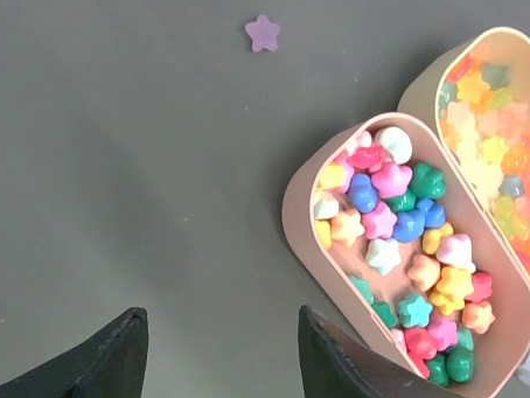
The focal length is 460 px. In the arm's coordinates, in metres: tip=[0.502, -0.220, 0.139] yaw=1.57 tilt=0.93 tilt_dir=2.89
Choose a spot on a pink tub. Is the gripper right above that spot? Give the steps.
Pink tub: at (298, 207)
Where the gripper would land: (158, 298)
Error right in the image: about 0.072 m
Error up in the image: about 0.051 m
Image right, in the arm's axes = (cos(yaw), sin(yaw)) = (cos(1.57), sin(1.57)) = (0.001, 1.000)
Image up, in the arm's axes = (-sin(yaw), cos(yaw)) = (-1.000, 0.001)
Move = error right * image right + error up * image up = 0.072 * (0.001, 1.000) + 0.051 * (-1.000, 0.001) = (-0.051, 0.072) m
New position = tip + move = (0.502, -0.220) + (-0.051, 0.072) = (0.451, -0.148) m
Length of the move = sqrt((-0.051)^2 + 0.072^2) = 0.088 m
Lined up (within 0.02 m)? 0.088 >= 0.02, so no
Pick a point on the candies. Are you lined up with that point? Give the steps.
Candies: at (389, 217)
Where the gripper would land: (158, 298)
Error right in the image: about 0.142 m
Error up in the image: about 0.049 m
Image right, in the arm's axes = (cos(yaw), sin(yaw)) = (cos(1.57), sin(1.57)) = (0.001, 1.000)
Image up, in the arm's axes = (-sin(yaw), cos(yaw)) = (-1.000, 0.001)
Move = error right * image right + error up * image up = 0.142 * (0.001, 1.000) + 0.049 * (-1.000, 0.001) = (-0.049, 0.142) m
New position = tip + move = (0.502, -0.220) + (-0.049, 0.142) = (0.453, -0.078) m
Length of the move = sqrt((-0.049)^2 + 0.142^2) = 0.150 m
Lined up (within 0.02 m)? 0.150 >= 0.02, so no
